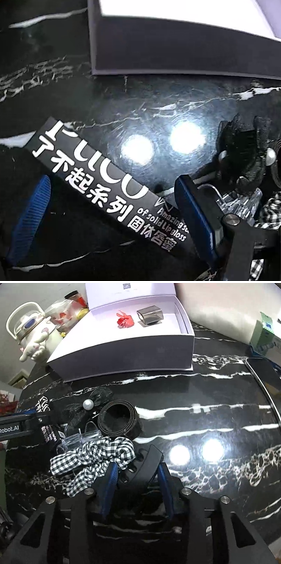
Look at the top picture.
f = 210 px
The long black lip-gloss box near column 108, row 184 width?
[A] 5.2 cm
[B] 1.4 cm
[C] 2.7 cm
C
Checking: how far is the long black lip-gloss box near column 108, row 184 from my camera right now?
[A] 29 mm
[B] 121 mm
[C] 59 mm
B
